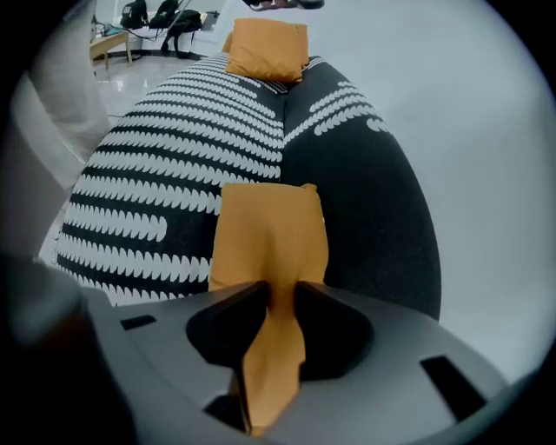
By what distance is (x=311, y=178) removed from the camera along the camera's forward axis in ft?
0.962

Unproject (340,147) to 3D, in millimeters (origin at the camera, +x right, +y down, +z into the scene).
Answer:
(130, -157, 254)

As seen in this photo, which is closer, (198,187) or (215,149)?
(198,187)

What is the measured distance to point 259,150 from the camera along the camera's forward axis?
36.5cm

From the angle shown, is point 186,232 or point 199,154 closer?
point 186,232

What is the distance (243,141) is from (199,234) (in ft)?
0.930

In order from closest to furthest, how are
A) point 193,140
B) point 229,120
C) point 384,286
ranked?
point 384,286 < point 193,140 < point 229,120

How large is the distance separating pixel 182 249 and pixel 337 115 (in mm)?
468

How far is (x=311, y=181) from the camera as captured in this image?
29.2 cm

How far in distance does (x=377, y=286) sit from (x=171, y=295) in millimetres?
321

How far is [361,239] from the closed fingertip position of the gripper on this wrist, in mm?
157

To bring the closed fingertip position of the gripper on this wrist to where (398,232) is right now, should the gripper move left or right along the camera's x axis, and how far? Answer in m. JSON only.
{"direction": "right", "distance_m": 0.178}

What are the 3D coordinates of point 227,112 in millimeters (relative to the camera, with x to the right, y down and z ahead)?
(-174, -341, 336)

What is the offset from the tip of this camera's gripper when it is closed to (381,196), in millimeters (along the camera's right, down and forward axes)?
(169, -89, 76)

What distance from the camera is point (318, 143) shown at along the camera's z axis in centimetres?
30.2

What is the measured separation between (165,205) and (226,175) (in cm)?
14.6

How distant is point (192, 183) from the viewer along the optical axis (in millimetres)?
237

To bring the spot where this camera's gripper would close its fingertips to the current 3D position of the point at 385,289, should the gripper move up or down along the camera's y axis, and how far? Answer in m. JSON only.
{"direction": "down", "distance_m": 0.046}

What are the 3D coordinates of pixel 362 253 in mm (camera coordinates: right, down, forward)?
(125, 53, 182)

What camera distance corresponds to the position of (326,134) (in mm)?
292

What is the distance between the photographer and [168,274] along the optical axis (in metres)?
0.171

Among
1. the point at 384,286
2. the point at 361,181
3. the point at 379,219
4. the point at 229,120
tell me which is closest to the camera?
the point at 384,286

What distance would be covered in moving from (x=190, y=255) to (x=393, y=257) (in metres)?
0.325

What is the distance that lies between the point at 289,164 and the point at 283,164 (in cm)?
3.2

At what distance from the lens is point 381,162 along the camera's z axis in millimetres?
194

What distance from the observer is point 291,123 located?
427 mm

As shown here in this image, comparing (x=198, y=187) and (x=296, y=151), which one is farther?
(x=296, y=151)
